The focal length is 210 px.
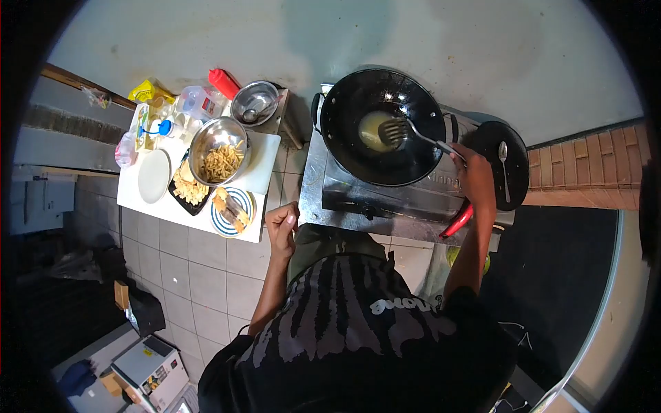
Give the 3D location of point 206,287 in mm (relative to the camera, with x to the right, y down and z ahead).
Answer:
(-1104, 645, 1520)

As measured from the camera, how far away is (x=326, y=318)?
26.9 centimetres

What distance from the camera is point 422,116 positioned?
0.495 meters

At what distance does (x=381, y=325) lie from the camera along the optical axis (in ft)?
0.759

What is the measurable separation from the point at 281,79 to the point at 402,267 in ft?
4.532

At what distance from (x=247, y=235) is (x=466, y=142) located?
81.2 cm

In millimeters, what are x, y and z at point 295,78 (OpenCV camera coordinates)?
(-134, -477, 633)

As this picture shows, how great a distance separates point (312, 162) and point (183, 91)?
56.7 cm

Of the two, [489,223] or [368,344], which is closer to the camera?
[368,344]

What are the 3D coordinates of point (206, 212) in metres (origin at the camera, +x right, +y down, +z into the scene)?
(-0.488, -0.003, 0.710)

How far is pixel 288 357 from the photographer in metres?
0.196

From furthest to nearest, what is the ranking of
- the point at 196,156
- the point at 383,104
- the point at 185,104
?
the point at 185,104 > the point at 196,156 > the point at 383,104

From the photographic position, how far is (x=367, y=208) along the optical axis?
24.16 inches

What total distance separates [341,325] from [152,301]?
8.299ft

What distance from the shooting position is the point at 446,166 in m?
0.563

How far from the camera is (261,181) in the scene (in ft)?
2.104

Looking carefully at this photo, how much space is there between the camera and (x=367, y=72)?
46.0 cm

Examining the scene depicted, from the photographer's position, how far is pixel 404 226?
70.2cm

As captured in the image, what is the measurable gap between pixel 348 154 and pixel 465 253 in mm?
344

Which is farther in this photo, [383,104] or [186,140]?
[186,140]

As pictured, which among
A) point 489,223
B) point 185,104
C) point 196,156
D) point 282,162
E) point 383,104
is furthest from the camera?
point 282,162

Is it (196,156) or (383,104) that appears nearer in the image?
(383,104)

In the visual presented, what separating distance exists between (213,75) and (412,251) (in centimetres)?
157.3
